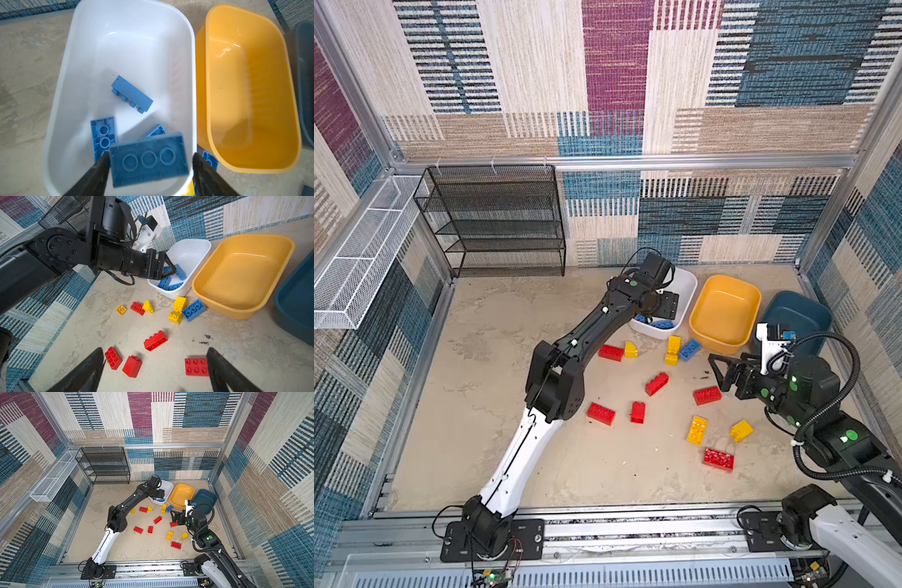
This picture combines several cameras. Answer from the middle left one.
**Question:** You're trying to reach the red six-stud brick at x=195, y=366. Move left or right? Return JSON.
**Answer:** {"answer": "right"}

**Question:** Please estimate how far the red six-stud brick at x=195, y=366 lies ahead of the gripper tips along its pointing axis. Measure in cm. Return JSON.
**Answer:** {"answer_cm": 8.9}

